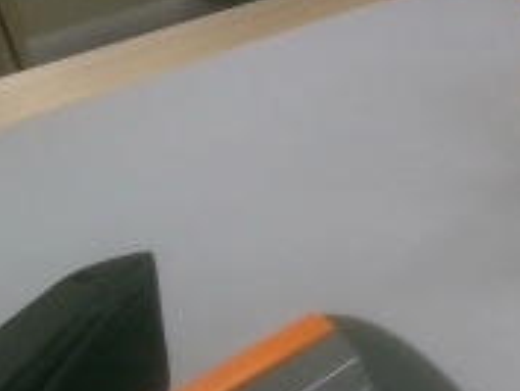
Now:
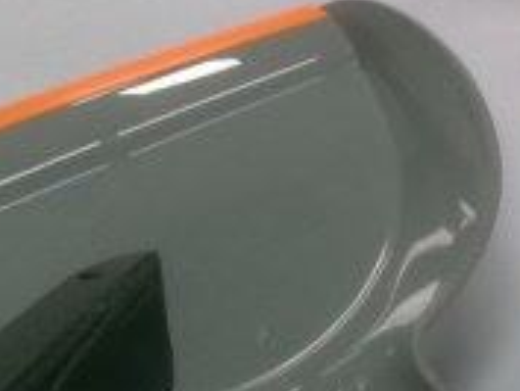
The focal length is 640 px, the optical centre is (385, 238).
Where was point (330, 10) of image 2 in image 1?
[336, 321]
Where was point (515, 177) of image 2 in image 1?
out of view
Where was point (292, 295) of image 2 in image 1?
out of view
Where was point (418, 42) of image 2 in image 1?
[433, 377]
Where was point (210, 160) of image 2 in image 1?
out of view
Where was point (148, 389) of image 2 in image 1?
on the gripper
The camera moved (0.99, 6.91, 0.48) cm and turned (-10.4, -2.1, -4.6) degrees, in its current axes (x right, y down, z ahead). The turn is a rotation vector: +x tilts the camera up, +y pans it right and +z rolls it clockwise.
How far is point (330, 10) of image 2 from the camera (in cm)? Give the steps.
In image 1: (336, 321)
Lens distortion: small
With the camera's turn undone = (336, 321) rotated by (10.4, 2.1, 4.6) degrees = (358, 201)
Parallax in y = 201 - 10 = 191 px
Pixels from centre = 201 - 238 = -37 px
Depth = (focal length * move down - pixels from centre * move ahead) / parallax = (640 * 6.91 - (-37) * 0.48) / 191 = (4422.4 - (-17.76)) / 191 = 4440.16 / 191 = 23.2 cm
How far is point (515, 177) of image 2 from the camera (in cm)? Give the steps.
In image 1: out of view, so can't triangulate
Estimated depth ≈ 19.8 cm
